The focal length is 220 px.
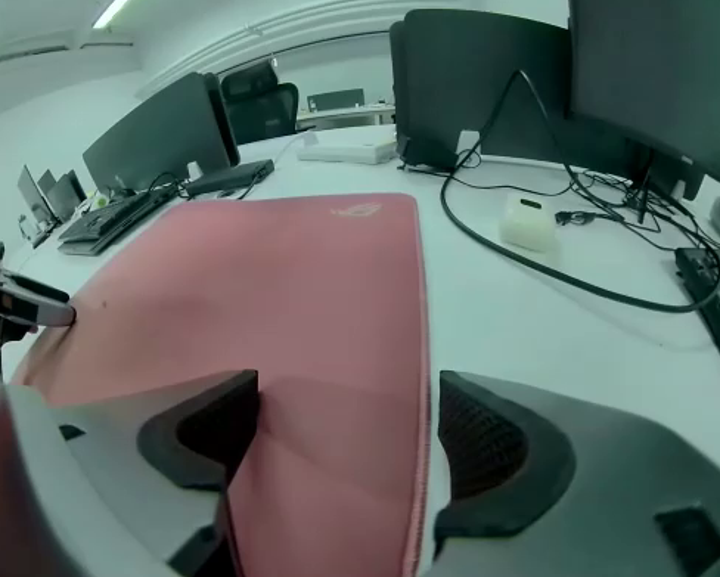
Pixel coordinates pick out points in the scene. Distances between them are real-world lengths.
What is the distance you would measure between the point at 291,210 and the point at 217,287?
0.127 m

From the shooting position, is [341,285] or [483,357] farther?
[341,285]

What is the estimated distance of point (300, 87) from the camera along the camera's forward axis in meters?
2.451

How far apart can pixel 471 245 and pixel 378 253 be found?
81 millimetres

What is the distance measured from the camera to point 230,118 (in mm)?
872

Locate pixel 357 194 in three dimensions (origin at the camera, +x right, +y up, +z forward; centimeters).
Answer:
(-0.2, 11.5, 25.7)

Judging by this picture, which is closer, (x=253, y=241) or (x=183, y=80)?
(x=253, y=241)

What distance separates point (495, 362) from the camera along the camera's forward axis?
0.109m

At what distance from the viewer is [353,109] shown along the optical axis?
2163mm

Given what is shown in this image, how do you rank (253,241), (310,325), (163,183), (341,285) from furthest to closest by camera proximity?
(163,183) > (253,241) > (341,285) > (310,325)

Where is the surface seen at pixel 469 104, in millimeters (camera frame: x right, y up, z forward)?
(180, 285, 266)

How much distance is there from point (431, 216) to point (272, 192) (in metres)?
0.252

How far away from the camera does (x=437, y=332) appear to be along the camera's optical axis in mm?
127

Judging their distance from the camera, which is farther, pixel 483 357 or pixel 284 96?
pixel 284 96

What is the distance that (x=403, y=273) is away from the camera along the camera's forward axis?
0.526 feet

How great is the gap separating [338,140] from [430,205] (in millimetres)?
514

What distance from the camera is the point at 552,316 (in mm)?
121

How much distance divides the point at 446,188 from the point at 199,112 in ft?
1.712

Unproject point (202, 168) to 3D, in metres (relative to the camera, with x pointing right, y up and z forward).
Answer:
(-0.387, 0.287, 0.427)

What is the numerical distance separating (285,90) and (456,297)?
3.923 ft

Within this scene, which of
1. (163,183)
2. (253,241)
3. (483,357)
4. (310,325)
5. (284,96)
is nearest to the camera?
(483,357)

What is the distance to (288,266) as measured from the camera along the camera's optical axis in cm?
17.6

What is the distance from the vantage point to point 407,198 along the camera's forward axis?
0.790 ft
